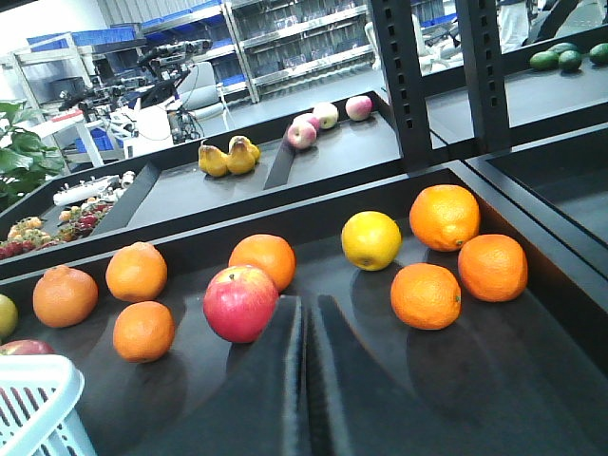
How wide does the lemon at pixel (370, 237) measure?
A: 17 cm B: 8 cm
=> B
